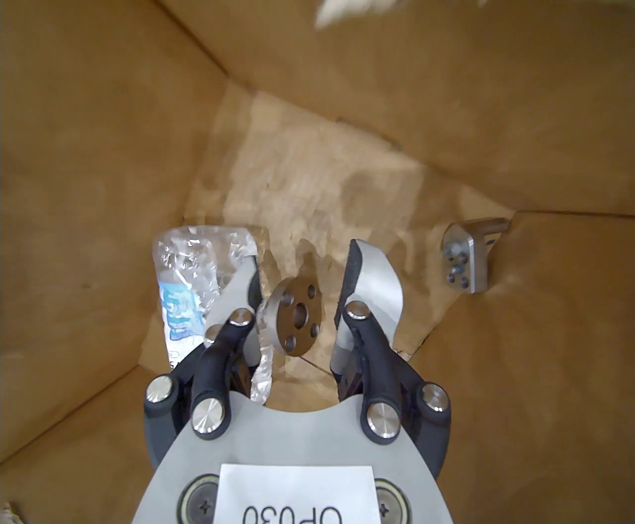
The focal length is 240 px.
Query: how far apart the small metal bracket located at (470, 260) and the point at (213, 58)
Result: approx. 204 mm
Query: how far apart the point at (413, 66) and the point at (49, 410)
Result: approx. 282 mm
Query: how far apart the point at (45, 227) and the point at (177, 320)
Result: approx. 84 mm
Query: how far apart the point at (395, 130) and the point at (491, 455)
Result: approx. 160 mm
